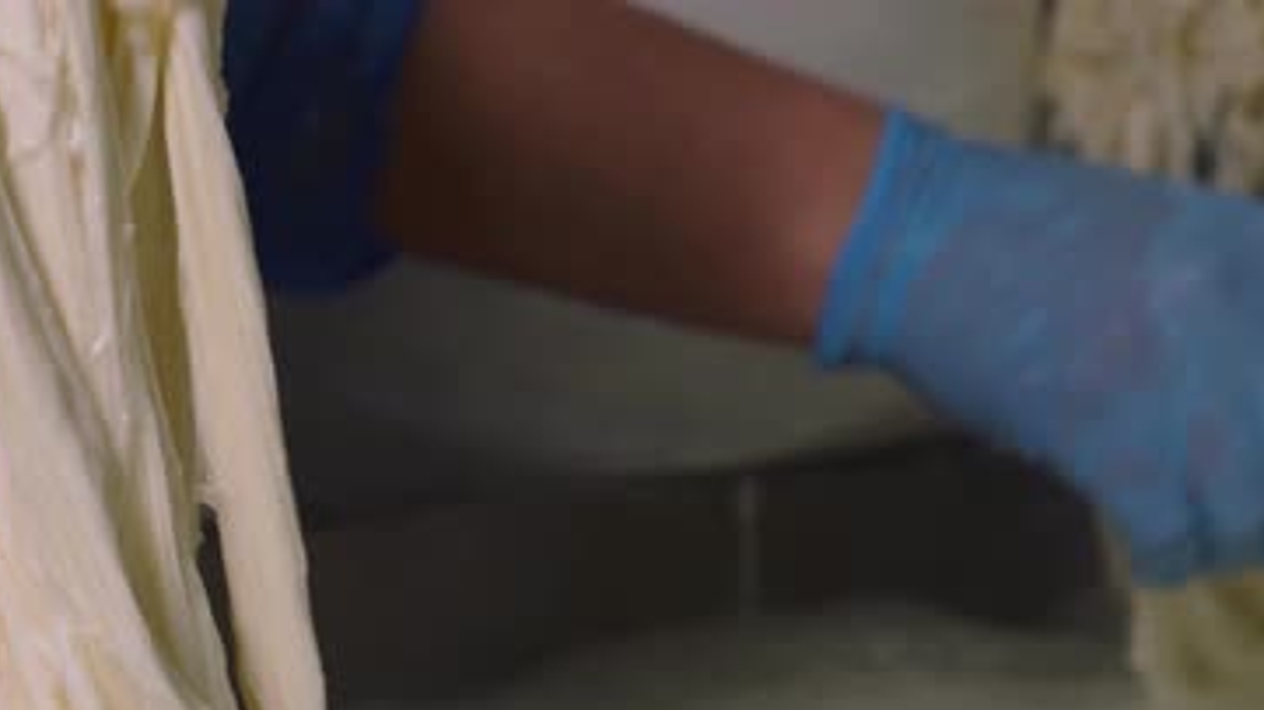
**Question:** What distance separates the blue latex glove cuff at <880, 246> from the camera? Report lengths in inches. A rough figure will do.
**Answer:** ~35 in

